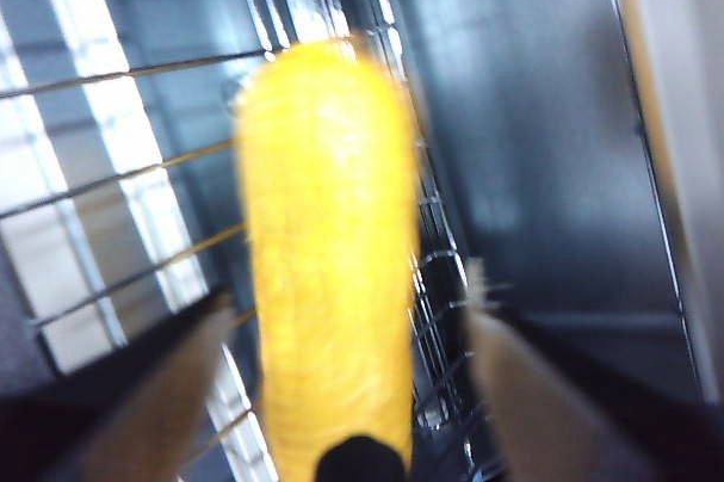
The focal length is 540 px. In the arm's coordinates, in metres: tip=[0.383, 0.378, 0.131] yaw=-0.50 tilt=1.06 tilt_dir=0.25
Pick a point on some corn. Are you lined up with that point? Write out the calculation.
Corn: pixel (332, 269)
Where the gripper would land if lowered vertically: (351, 297)
Error right in the image: about -0.007 m
Error up in the image: about 0.006 m
Image right, in the arm's axes = (cos(yaw), sin(yaw)) = (cos(-0.50), sin(-0.50)) = (0.878, -0.479)
Image up, in the arm's axes = (-sin(yaw), cos(yaw)) = (0.479, 0.878)
Move = error right * image right + error up * image up = -0.007 * (0.878, -0.479) + 0.006 * (0.479, 0.878) = (-0.003, 0.009) m
Target = tip + move = (0.383, 0.378) + (-0.003, 0.009) = (0.380, 0.387) m
Distance to move = sqrt((-0.003)^2 + 0.009^2) = 0.009 m
Lined up (within 0.02 m)? 0.009 < 0.02, so yes
